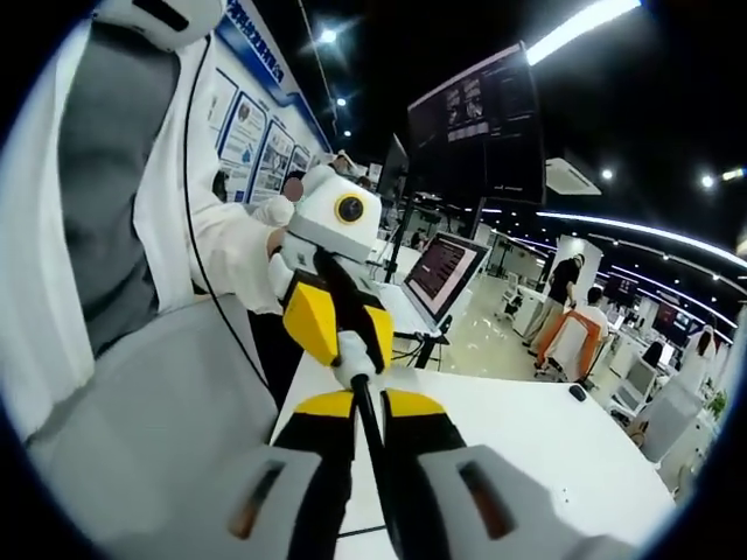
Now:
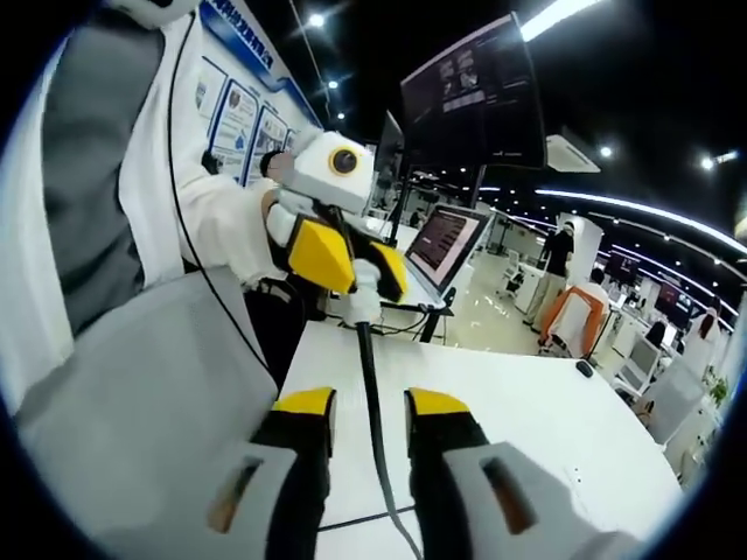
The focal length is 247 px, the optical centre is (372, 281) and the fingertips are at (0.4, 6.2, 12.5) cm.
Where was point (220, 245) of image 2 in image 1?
[231, 274]
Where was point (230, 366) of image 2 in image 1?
[234, 388]
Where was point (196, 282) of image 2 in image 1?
[207, 310]
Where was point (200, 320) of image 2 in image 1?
[209, 344]
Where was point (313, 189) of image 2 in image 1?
[317, 235]
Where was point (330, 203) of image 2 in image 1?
[334, 250]
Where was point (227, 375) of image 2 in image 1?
[230, 396]
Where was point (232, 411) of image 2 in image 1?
[235, 430]
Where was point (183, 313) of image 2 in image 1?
[194, 338]
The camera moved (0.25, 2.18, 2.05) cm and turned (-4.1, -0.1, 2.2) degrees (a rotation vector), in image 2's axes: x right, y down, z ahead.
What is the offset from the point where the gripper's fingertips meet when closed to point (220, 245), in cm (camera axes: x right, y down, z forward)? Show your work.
In image 1: (231, 274)
Lens distortion: too large to triangulate
Estimated depth: about 24.6 cm
Right of the camera: about -17.7 cm
Down from the camera: about -4.2 cm
Offset = (right, down, depth) - fingertips = (-17.7, -4.2, 24.6) - (0.4, 6.2, 12.5) = (-18.1, -10.4, 12.1) cm
Between the fingers? no
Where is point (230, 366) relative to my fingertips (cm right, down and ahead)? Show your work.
In image 1: (234, 388)
Lens distortion: too large to triangulate
Estimated depth: about 28.7 cm
Right of the camera: about -19.7 cm
Down from the camera: about 11.8 cm
Offset = (right, down, depth) - fingertips = (-19.7, 11.8, 28.7) - (0.4, 6.2, 12.5) = (-20.1, 5.6, 16.2) cm
Between the fingers? no
